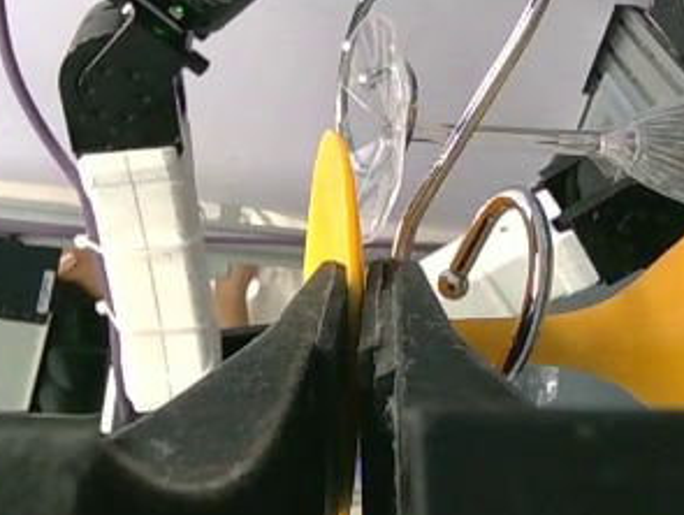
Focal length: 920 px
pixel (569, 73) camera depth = 86.0 cm.
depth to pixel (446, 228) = 96.2 cm.
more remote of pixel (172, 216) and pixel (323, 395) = Pixel (172, 216).
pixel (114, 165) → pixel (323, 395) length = 41.6 cm.
